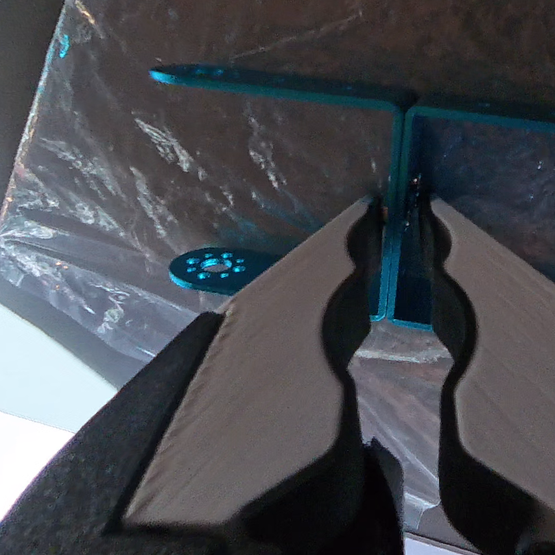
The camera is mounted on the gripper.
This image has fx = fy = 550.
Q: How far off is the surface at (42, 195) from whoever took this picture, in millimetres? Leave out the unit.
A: 196
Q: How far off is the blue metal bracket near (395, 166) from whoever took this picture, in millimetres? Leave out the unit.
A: 137
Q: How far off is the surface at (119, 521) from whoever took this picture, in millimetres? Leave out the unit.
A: 70
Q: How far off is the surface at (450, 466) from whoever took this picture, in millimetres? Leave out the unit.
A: 72
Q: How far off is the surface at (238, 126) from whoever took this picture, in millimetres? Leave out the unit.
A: 160
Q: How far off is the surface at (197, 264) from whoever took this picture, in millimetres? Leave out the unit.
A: 171
